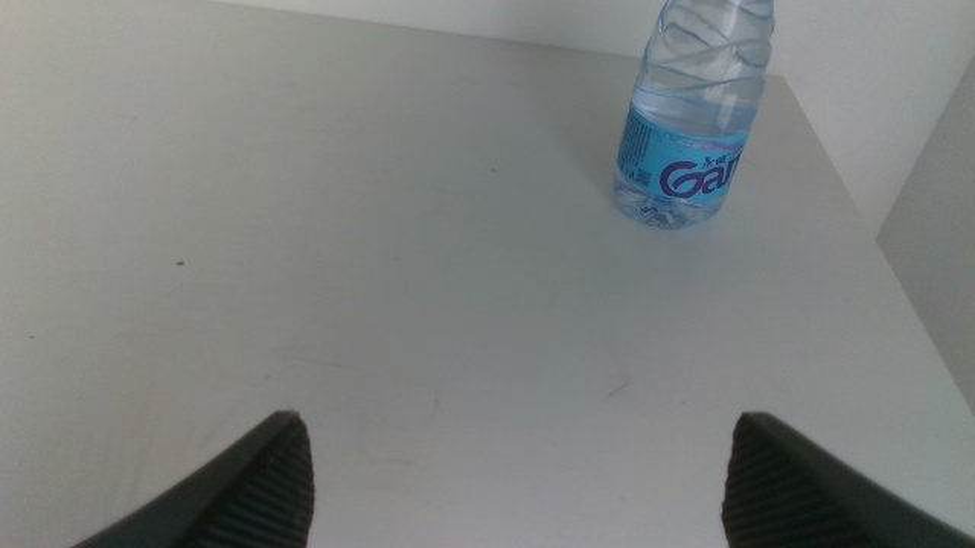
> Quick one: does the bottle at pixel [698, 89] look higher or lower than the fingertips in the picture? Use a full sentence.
The bottle at pixel [698, 89] is higher in the picture.
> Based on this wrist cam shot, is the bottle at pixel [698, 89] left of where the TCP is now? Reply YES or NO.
NO
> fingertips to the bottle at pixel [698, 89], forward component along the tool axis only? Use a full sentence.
For the fingertips to be even with the bottle at pixel [698, 89], the arm must advance 26.0 cm.
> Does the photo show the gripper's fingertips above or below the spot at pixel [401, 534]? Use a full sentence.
The gripper's fingertips appear above the spot at pixel [401, 534] in the photo.
